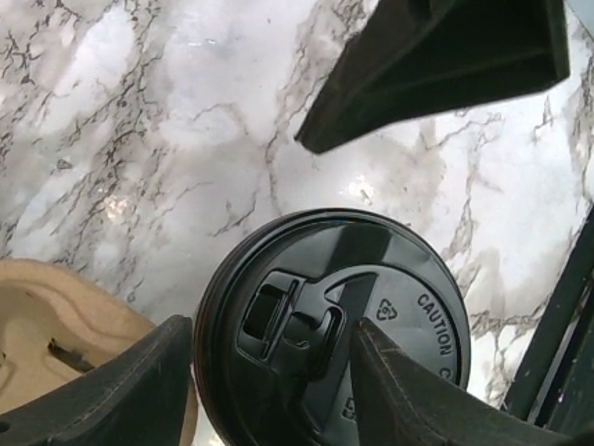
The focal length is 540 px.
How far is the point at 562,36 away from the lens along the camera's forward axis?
13.2 cm

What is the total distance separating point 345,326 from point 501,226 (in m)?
0.21

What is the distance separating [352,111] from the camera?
167mm

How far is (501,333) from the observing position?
324 millimetres

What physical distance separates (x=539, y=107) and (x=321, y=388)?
0.28m

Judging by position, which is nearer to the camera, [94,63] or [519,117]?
[94,63]

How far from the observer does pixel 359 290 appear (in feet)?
0.52

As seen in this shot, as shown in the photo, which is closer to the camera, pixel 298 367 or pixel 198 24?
pixel 298 367

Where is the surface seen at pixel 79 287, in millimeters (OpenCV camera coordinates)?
(-76, 22, 187)

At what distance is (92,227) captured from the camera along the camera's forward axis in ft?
0.84

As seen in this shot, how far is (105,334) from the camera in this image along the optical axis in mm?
188

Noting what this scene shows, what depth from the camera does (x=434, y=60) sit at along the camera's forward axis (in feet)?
0.49

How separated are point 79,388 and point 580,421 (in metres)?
0.34

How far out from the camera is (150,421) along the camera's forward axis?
10.3 cm

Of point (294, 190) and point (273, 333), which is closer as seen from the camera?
point (273, 333)

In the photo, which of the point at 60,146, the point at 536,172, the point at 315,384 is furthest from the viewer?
the point at 536,172

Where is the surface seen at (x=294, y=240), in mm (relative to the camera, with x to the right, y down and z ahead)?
(-1, 5, 157)

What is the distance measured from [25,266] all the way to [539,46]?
0.17 m

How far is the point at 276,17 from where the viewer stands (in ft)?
1.00

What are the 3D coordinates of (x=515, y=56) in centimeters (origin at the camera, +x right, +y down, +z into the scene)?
(5.6, -4.3, 14.3)

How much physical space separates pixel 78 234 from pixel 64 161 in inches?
1.40

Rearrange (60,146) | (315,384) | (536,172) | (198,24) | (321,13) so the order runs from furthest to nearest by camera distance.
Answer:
(536,172)
(321,13)
(198,24)
(60,146)
(315,384)

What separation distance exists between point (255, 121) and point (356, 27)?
0.284 ft
